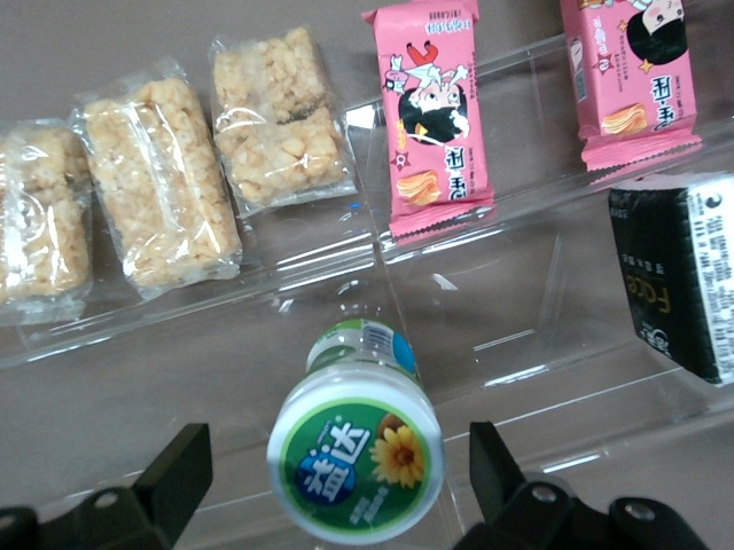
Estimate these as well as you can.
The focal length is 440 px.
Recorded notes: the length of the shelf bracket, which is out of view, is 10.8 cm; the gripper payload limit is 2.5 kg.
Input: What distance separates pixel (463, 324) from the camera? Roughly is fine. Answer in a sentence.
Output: The camera is 30 cm from pixel (463, 324).
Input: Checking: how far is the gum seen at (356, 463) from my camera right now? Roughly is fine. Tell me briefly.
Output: Depth: 13 cm.
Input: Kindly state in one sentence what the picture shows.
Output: The picture shows a clear compartmented tray holding wrapped snack bars, pink packets, a black and white package and a white container with a green lid label, with black gripper fingers in the foreground.
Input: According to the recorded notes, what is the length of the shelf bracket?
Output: The length of the shelf bracket is 10.8 cm.
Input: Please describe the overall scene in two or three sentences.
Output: Several packaged items are arranged in a clear plastic tray with compartments, resting on a grey surface. Three clear-wrapped, pale crispy bars and two pink packets lie along the upper part, with a black and white package at the right and a white container with a green label on its lid near the bottom centre. Two black gripper fingers extend into view from the bottom edge.
